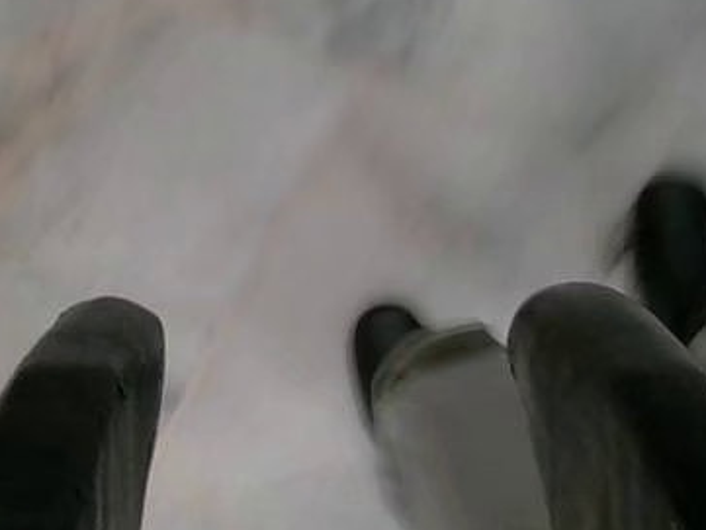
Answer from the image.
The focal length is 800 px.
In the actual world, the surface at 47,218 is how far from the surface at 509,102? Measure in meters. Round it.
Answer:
0.39
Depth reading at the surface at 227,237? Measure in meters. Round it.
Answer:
0.65
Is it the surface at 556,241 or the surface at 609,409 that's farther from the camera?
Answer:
surface at 556,241
